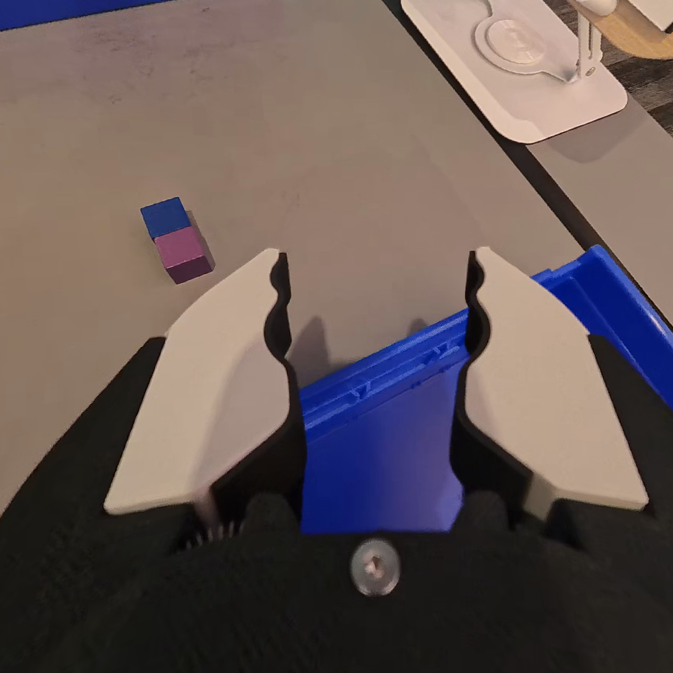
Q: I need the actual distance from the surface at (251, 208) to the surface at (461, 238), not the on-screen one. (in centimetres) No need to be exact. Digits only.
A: 16
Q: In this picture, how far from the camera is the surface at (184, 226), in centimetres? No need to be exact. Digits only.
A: 28
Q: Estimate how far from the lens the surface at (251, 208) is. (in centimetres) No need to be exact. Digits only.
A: 32
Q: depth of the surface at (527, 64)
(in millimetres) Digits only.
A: 367
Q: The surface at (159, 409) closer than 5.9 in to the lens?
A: Yes.
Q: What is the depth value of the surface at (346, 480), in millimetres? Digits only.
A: 267
